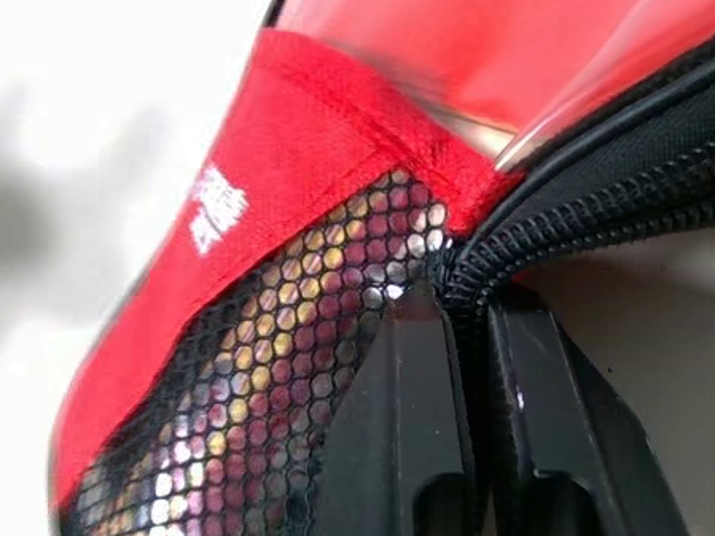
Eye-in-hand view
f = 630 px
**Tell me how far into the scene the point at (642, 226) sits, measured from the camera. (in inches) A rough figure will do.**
I'd say 3 inches.

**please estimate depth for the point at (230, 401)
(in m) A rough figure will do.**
Around 0.11 meters.

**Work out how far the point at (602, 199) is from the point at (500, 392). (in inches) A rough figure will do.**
Approximately 1 inch.

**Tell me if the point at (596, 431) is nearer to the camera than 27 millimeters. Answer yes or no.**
no

